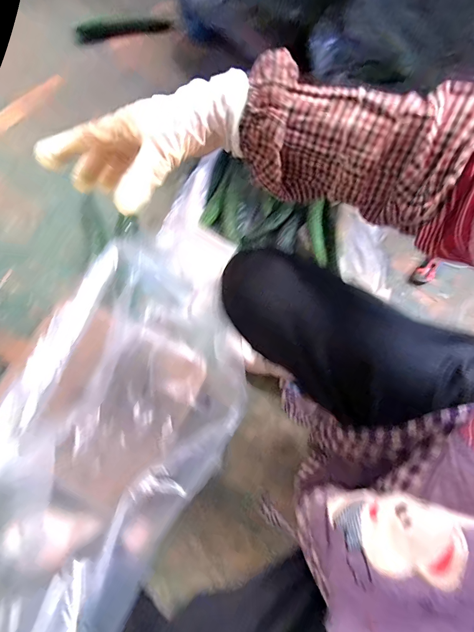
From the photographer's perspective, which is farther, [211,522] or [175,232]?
[175,232]

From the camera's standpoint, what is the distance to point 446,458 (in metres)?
0.277

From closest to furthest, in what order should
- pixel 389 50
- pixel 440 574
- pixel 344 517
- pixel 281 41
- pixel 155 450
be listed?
pixel 440 574 < pixel 344 517 < pixel 155 450 < pixel 389 50 < pixel 281 41

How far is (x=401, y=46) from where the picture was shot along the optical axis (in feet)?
1.869

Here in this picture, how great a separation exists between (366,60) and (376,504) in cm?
76.1

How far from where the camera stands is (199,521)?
0.657 meters

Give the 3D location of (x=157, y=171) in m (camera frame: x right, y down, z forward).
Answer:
(-0.065, -0.119, 0.269)

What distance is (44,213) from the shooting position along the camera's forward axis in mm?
891

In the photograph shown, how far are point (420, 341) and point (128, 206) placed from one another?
0.312m

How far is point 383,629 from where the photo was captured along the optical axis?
0.675ft

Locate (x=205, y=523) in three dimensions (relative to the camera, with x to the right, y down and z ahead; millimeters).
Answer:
(-62, 416, 657)

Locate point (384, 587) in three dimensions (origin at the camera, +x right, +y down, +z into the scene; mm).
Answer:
(94, 173, 209)

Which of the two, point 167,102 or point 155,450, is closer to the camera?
point 167,102

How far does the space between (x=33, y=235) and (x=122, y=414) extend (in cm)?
60.6

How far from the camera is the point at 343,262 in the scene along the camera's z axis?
78.4 cm

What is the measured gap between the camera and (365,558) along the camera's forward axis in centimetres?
22.4

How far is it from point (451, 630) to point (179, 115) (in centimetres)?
37.2

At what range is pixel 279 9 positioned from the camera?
2.246 feet

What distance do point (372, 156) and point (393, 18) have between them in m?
0.511

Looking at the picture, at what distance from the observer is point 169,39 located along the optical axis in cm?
104.4

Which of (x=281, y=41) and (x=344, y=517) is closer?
(x=344, y=517)

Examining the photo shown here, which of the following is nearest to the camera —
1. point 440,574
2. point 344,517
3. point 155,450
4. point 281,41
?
point 440,574

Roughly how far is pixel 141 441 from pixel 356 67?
2.719ft
